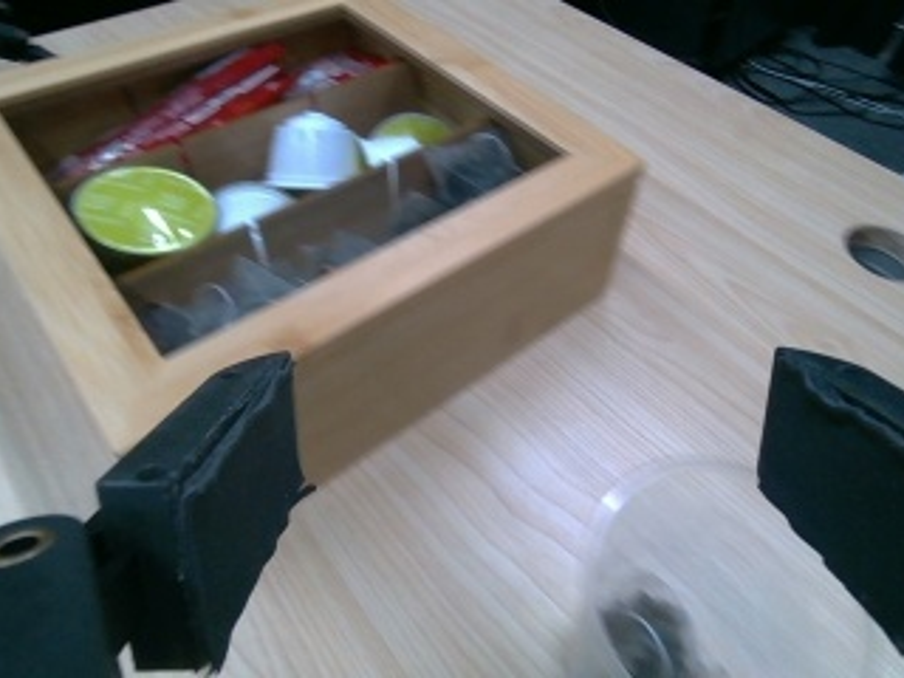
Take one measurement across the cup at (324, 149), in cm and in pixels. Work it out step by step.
True span ≈ 4.0 cm
Endpoints: (272, 149), (357, 149)
Span in the image = 357 − 272 = 85 px
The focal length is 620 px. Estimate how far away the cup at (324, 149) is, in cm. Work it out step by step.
Depth = focal length × true span / span in the image = 620 × 4.0 / 85 = 29.2 cm
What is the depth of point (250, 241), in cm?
25.1
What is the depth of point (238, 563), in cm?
7.3
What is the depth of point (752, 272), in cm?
35.2
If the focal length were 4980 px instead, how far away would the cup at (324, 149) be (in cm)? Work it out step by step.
Depth = focal length × true span / span in the image = 4980 × 4.0 / 85 = 234.4 cm
